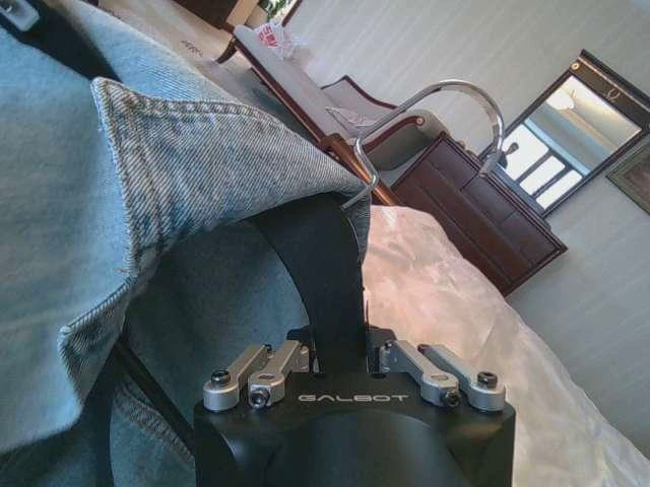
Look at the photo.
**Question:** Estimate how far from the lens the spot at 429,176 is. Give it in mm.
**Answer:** approx. 2898 millimetres

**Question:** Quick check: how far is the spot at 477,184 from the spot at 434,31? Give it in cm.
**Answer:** approx. 143.0 centimetres

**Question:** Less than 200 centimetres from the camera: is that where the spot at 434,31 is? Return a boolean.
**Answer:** false

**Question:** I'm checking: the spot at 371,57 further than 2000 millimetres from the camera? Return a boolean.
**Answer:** true

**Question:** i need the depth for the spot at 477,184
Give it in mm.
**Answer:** approx. 2741 millimetres

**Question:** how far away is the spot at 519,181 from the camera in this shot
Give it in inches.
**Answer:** approx. 117.8 inches

